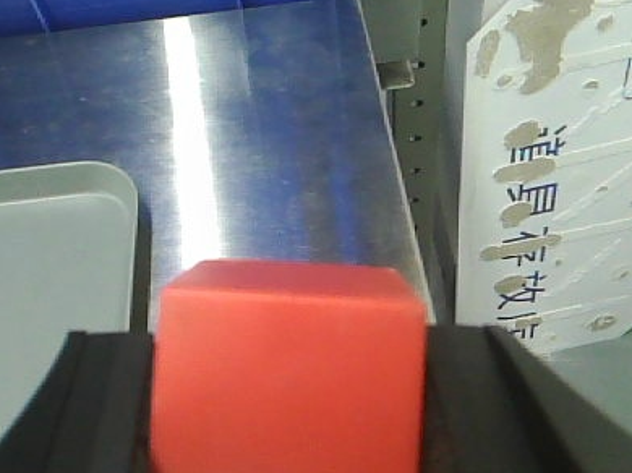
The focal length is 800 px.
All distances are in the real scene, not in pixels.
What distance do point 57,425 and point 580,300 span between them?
1.115 metres

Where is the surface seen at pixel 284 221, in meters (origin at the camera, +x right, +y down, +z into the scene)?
(-0.016, -0.008, 0.407)

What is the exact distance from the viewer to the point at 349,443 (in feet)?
0.323

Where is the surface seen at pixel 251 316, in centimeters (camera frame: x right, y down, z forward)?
(-0.8, 0.9, 9.6)

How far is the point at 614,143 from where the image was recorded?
92.9cm

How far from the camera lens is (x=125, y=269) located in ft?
1.273

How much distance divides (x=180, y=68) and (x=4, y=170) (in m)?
0.130

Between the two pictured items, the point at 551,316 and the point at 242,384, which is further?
the point at 551,316

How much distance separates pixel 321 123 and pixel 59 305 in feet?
0.561

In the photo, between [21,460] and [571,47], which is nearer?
[21,460]

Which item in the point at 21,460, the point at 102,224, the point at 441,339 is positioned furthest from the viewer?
the point at 102,224

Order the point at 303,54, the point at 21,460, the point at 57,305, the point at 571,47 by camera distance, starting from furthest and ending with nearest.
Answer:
the point at 571,47, the point at 303,54, the point at 57,305, the point at 21,460

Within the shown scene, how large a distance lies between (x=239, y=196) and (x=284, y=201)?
0.024 metres

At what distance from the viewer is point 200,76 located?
0.483 m

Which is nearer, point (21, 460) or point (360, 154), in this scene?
point (21, 460)

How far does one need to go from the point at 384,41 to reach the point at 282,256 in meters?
0.237

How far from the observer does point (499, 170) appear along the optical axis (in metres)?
0.926

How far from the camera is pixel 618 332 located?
1.210 m

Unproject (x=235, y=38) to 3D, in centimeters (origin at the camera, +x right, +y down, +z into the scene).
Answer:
(-5.1, -12.6, 50.5)

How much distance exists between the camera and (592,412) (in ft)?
0.296

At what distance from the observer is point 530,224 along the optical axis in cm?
100.2

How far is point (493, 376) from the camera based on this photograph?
4.05 inches

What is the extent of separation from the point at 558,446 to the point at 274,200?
33.5 centimetres
